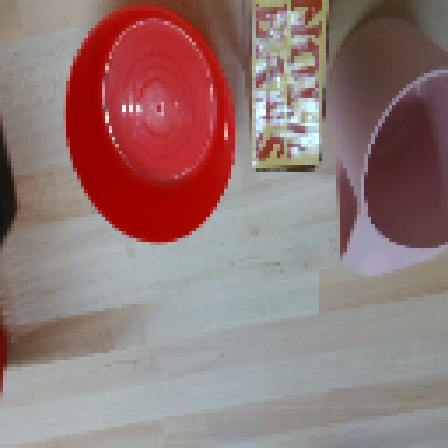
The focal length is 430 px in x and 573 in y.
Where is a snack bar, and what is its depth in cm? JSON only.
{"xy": [292, 85], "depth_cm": 20.3}
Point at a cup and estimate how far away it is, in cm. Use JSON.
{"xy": [397, 148], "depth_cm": 31.9}
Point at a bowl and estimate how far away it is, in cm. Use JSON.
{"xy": [152, 120], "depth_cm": 33.0}
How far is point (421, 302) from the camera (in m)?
0.396
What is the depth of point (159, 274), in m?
0.383
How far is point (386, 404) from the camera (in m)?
0.438
